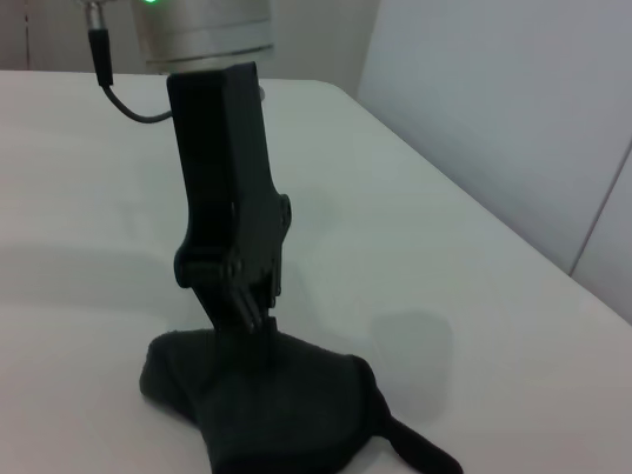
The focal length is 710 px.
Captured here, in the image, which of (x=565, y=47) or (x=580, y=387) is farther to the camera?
(x=565, y=47)

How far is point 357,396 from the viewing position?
36.1cm

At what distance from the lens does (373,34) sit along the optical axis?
834 millimetres

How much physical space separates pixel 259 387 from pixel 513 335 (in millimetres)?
204

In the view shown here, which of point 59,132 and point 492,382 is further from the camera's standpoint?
point 59,132

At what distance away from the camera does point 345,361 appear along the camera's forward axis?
14.83 inches

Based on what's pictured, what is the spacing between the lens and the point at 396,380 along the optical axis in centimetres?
40.8

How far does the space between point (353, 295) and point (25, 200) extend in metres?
0.233

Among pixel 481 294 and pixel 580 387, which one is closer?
pixel 580 387

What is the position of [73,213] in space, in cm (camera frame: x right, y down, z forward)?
(-16.5, -1.6, 48.4)

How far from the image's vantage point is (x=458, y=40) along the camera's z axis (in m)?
0.700

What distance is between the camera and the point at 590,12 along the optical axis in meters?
0.563

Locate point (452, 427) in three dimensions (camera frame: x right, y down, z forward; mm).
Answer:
(73, 103, 386)

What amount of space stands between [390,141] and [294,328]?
346mm

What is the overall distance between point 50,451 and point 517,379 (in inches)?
10.53

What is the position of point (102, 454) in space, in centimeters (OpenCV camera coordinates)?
(-9.6, 9.8, 32.1)

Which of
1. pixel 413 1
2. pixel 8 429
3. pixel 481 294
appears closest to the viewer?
pixel 8 429

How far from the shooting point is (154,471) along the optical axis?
1.047 ft

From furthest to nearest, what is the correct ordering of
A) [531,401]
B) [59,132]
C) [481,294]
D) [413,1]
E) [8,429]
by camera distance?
[413,1]
[59,132]
[481,294]
[531,401]
[8,429]

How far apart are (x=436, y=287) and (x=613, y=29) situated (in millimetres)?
240

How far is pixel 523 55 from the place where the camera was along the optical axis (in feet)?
2.059

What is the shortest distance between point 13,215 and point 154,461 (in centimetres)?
22.4

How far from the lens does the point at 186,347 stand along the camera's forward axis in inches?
14.32
